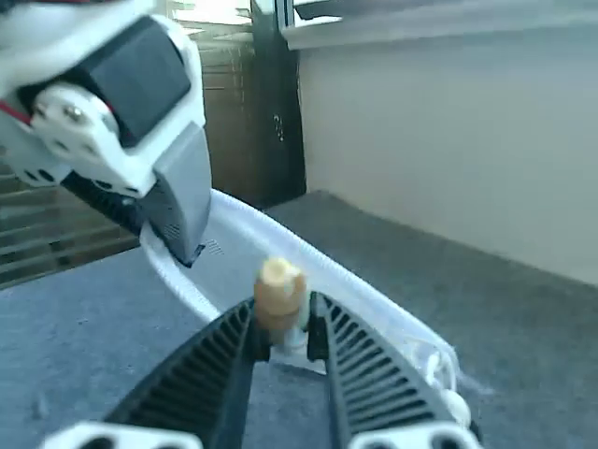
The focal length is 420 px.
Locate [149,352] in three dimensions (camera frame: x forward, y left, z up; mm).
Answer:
(352, 133, -106)

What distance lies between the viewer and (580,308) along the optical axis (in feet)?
1.248

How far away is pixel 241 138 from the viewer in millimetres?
694

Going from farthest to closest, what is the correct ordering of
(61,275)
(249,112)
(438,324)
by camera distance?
(249,112)
(61,275)
(438,324)

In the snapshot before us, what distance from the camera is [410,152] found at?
54.0 cm

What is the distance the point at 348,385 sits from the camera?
9.0cm

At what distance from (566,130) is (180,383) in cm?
41.3

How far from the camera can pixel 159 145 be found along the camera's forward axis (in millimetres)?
133

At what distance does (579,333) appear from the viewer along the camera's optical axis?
1.137ft

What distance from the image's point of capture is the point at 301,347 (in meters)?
0.124

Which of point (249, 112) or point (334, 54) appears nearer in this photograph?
point (334, 54)

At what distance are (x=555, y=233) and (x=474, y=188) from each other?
0.315 feet

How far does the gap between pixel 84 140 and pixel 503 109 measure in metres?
0.415

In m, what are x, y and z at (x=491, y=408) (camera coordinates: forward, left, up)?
(0.280, -0.119, -0.121)

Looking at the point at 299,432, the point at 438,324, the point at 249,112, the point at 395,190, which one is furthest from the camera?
the point at 249,112

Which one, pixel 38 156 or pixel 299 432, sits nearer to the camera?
pixel 38 156

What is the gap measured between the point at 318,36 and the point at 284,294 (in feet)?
1.754

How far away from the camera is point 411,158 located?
54.3cm

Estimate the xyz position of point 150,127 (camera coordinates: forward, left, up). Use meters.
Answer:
(0.125, 0.047, 0.029)

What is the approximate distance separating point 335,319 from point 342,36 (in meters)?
0.498

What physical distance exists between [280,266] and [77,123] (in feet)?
0.213

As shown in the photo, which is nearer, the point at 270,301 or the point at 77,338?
the point at 270,301

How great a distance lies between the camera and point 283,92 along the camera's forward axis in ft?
2.257
